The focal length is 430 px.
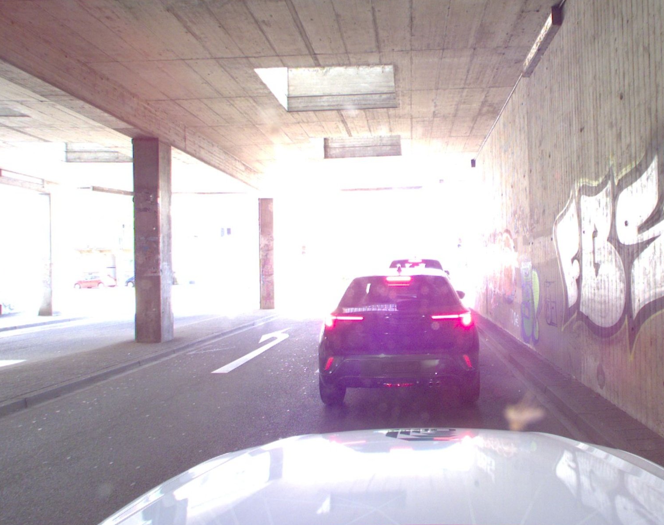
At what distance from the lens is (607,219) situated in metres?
4.02

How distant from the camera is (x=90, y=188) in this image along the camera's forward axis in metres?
18.7

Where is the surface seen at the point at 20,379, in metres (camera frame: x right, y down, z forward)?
(-3.99, 1.54, 6.65)

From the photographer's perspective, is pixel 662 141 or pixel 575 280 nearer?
pixel 662 141

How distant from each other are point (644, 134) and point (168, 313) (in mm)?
8939

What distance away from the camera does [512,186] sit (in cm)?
808

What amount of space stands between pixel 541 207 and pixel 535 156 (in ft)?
2.96

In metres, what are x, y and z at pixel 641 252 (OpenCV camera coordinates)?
(2.78, -0.09, 3.36)

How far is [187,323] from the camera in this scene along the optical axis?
13.6m

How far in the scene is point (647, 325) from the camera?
3.27 m

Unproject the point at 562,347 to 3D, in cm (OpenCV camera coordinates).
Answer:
(320, 116, 538)

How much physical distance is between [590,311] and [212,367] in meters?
5.65

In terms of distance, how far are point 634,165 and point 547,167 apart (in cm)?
247

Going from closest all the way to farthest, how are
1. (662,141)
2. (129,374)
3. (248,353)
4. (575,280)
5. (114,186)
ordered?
(662,141) < (575,280) < (129,374) < (248,353) < (114,186)

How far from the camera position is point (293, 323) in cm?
1261

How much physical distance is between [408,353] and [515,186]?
5.12 meters

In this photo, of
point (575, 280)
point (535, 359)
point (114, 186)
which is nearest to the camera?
point (575, 280)

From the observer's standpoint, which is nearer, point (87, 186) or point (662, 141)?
point (662, 141)

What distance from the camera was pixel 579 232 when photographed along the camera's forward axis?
4.77 m

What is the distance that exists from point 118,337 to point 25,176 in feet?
29.4

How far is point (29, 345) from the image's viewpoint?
10.7 metres

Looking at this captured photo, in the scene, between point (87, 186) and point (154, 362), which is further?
point (87, 186)

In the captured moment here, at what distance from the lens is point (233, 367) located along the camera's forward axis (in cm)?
716
